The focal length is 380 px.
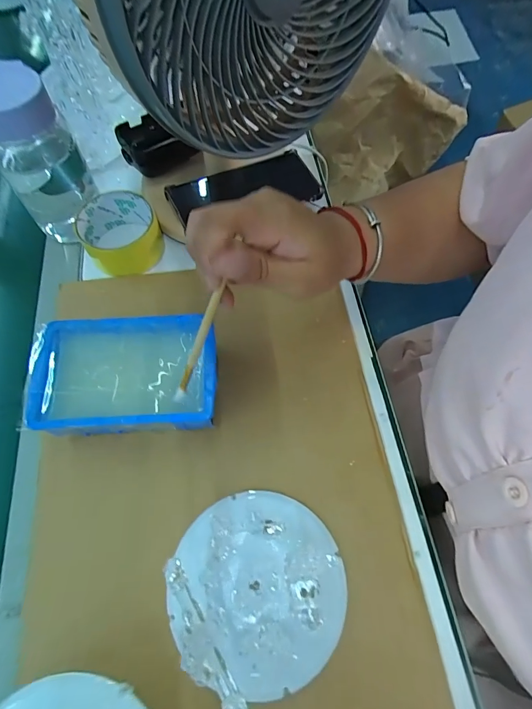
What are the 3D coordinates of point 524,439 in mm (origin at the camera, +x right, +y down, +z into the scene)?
(136, 45, 198)

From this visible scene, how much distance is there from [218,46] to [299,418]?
11.31 inches

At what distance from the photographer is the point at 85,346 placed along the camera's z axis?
1.070ft

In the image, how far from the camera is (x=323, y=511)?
312 mm

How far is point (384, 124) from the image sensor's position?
2.783 feet

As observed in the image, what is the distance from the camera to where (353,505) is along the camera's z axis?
1.034 ft

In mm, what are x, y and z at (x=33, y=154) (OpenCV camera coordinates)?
(-214, -185, 349)

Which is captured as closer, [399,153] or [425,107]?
[425,107]

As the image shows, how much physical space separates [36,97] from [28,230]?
5.99 inches

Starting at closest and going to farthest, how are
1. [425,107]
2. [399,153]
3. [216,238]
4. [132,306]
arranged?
[216,238] → [132,306] → [425,107] → [399,153]

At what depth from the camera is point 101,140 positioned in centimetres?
48.7

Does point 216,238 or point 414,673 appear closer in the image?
point 216,238

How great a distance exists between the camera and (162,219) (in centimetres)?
42.9

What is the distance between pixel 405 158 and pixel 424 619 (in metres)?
1.02

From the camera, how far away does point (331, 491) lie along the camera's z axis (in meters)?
0.32

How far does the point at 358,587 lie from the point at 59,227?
18.08 inches

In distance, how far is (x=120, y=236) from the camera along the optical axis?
1.502ft

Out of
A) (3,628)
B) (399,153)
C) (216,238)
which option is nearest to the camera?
(216,238)

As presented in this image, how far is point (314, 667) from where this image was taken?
25.9 cm

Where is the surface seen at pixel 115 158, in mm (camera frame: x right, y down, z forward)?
(-189, -248, 476)

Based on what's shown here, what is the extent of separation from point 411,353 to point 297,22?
0.37m

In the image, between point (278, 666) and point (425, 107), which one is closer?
point (278, 666)

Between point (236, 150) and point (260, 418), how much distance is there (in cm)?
22.8
